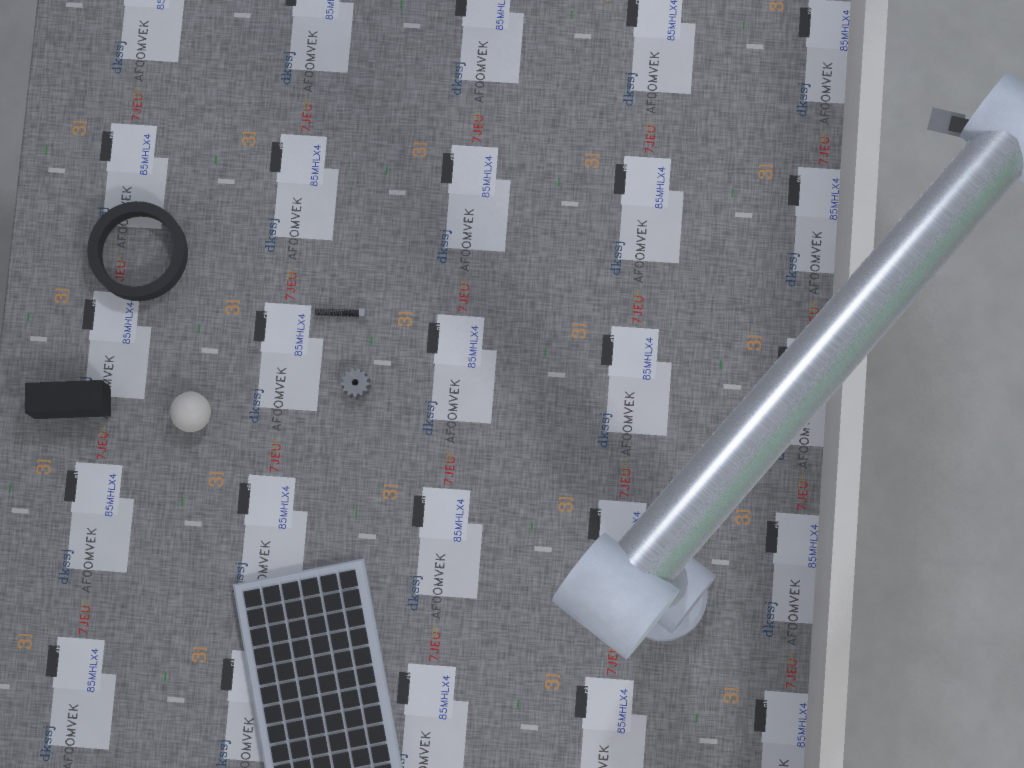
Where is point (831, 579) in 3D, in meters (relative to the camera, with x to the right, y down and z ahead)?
(0.278, 0.170, 2.365)

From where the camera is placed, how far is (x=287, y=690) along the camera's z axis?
2622mm

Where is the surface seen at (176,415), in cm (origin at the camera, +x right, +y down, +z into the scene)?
(-32.7, 3.1, 265.2)

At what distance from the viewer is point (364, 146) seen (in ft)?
8.930

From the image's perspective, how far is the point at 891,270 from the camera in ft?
6.993

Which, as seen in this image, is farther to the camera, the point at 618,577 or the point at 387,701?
the point at 387,701

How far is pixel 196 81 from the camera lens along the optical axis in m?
2.742

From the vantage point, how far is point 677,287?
2682mm

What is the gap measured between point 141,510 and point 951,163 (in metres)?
0.922

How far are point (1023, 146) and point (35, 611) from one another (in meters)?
1.085

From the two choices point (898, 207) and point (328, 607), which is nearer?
point (328, 607)

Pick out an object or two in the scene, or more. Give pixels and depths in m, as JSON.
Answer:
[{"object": "bolt", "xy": [343, 312], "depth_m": 2.686}]

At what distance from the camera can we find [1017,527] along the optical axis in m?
3.245

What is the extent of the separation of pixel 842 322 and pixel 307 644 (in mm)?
749

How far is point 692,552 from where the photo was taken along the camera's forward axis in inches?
81.14

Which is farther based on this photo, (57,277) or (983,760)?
(983,760)

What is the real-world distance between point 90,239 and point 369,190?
281mm

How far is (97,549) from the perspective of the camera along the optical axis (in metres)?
2.671
